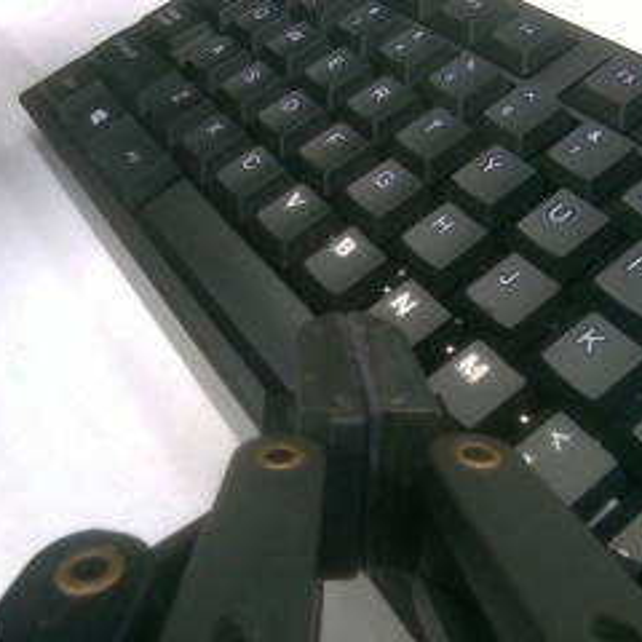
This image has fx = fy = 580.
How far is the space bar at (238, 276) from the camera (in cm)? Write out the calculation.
Physical size ~ 1.4 cm
Opposite edges: (213, 299), (260, 259)
Size in the image = sqrt((260 - 213)**2 + (299 - 259)**2) = 62 px
Distance from the camera = focal length * physical size / size in the image = 580 * 1.4 / 62 = 13.1 cm
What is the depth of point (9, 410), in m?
0.143
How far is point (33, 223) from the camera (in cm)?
17.7
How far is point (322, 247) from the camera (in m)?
0.127
